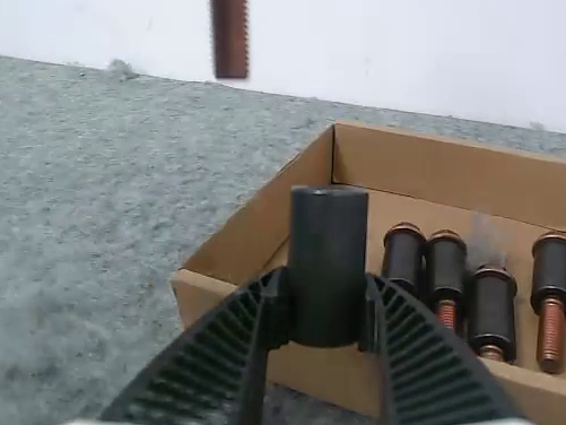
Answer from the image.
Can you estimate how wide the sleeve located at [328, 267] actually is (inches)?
0.7
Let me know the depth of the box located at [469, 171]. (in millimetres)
280
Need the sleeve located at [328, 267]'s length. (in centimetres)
3.7
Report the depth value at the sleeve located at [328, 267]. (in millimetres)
116
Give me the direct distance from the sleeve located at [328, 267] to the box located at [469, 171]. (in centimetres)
18.0
